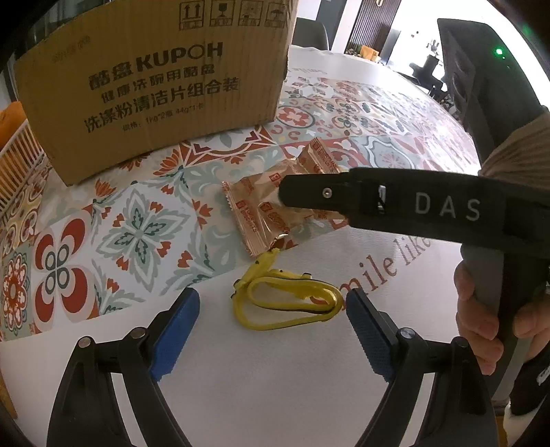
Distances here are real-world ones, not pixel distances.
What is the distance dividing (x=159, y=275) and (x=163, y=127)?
0.407 feet

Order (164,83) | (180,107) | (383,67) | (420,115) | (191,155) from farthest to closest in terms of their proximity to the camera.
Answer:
1. (383,67)
2. (420,115)
3. (191,155)
4. (180,107)
5. (164,83)

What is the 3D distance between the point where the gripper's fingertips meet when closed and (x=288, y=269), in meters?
0.017

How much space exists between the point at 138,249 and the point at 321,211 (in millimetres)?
130

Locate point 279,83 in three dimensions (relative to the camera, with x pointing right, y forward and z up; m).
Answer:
(0.006, 0.160, 0.139)

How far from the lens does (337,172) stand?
143 millimetres

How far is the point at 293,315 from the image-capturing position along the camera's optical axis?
120 mm

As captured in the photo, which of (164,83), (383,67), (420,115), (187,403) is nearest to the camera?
(187,403)

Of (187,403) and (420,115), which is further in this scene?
(420,115)

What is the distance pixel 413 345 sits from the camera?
0.059 m

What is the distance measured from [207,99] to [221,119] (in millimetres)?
28

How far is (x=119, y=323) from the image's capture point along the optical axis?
10.2cm

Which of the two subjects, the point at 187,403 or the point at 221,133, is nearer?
the point at 187,403

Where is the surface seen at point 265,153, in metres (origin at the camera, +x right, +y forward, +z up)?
(-0.007, 0.186, 0.075)

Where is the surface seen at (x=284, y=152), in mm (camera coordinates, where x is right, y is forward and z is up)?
(11, 191, 78)

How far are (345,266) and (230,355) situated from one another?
99 millimetres

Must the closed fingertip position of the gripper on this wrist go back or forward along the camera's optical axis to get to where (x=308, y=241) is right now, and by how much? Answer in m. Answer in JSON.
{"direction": "forward", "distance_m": 0.020}

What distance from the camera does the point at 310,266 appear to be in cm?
14.2

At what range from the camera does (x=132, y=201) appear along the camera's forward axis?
0.143 metres

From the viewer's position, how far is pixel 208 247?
0.450ft

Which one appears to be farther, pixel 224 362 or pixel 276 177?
pixel 276 177

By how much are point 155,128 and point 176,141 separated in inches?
1.06

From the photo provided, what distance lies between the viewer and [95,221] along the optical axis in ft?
0.425

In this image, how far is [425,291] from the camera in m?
0.147

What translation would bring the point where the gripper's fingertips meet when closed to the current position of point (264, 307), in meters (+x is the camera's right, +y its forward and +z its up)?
(-0.004, -0.020, -0.006)

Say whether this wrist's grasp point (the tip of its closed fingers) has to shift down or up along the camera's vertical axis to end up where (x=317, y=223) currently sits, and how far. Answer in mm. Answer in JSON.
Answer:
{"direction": "up", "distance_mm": 43}

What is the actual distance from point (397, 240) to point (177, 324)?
17.9cm
